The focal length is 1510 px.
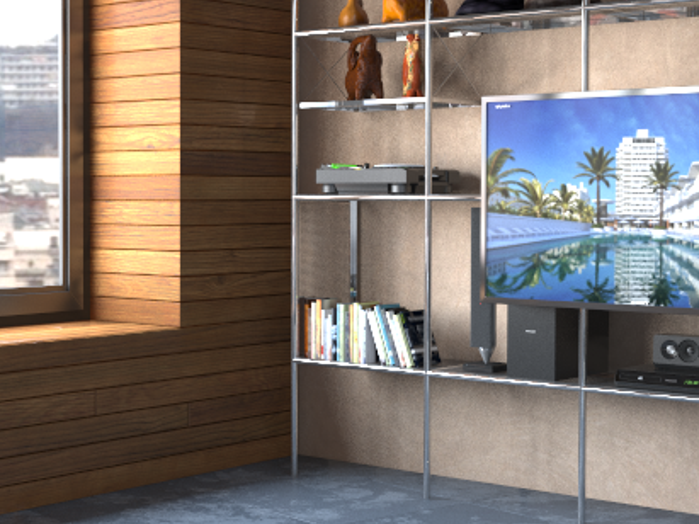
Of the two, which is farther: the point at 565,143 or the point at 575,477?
the point at 575,477

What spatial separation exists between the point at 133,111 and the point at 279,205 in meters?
0.68

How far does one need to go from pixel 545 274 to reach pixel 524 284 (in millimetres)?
78

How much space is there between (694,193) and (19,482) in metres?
2.22

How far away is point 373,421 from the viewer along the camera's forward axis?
558 centimetres

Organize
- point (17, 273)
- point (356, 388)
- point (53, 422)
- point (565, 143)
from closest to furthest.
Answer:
point (565, 143), point (53, 422), point (17, 273), point (356, 388)

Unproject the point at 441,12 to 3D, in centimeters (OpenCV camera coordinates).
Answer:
(31, -84, 512)

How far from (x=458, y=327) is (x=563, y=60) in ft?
3.27

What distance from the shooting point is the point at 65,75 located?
5.40 m

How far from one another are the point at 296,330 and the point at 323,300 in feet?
0.47

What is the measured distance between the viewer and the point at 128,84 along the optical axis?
5369 millimetres

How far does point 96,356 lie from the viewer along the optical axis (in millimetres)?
4940

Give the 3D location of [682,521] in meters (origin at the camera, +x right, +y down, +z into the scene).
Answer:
(1.01, 0.79, 4.72)

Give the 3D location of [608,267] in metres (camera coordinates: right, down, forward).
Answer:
(0.74, 0.02, 4.44)

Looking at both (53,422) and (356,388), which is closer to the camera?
(53,422)

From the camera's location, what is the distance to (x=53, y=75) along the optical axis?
5.37m

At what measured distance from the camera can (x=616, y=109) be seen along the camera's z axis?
14.5 feet

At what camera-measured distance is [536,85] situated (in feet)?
16.8

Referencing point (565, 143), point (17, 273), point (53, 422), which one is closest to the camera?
point (565, 143)

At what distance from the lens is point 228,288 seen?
215 inches

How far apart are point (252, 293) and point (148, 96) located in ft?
2.71

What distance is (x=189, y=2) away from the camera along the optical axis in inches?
206
